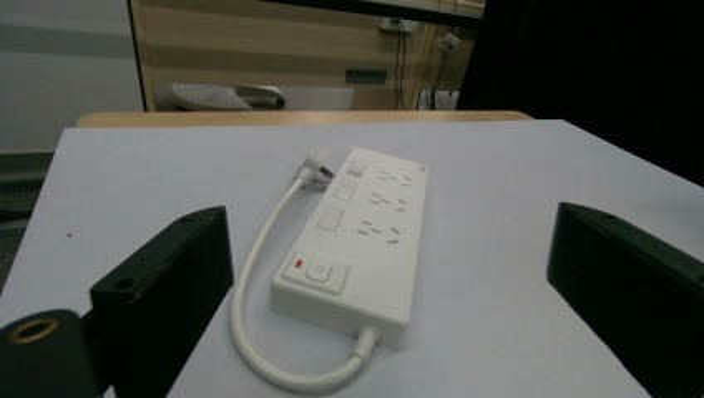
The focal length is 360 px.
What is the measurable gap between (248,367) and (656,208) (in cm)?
51.1

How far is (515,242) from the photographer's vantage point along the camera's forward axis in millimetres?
336

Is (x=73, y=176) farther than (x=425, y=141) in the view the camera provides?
No

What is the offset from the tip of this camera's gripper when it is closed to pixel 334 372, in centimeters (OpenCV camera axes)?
(-1.9, 8.6, 8.0)

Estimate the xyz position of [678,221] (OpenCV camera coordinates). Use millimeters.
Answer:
(390, 26, 428)

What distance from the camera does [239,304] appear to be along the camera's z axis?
0.717 feet

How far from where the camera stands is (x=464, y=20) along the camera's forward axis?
1.297m

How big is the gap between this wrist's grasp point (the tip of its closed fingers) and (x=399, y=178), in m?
0.240

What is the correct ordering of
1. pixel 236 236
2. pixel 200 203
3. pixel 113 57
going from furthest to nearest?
1. pixel 113 57
2. pixel 200 203
3. pixel 236 236

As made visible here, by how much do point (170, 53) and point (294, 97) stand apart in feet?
3.341

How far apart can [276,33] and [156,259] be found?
4.866ft

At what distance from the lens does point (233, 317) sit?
0.692ft

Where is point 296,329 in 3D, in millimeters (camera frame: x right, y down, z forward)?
(-35, 80, 221)

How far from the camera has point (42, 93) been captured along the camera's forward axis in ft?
3.839

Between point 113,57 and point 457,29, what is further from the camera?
point 457,29

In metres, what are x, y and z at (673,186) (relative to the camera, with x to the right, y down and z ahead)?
(0.465, -0.019, 0.518)

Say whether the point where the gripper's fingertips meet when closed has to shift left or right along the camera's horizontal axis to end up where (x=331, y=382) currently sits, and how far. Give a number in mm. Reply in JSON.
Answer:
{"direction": "left", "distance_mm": 21}

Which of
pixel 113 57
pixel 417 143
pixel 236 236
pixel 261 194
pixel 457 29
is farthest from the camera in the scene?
pixel 457 29

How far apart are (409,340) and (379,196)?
12.9 cm

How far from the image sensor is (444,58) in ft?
5.707

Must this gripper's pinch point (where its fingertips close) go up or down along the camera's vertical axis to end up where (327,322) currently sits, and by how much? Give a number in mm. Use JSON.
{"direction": "down", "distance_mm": 68}

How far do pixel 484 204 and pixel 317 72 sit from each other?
130.7 cm

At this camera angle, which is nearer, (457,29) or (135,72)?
(135,72)

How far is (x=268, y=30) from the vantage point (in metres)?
1.360

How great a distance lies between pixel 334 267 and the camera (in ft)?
0.766

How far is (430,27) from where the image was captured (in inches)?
63.57

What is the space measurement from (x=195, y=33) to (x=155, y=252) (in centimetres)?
144.0
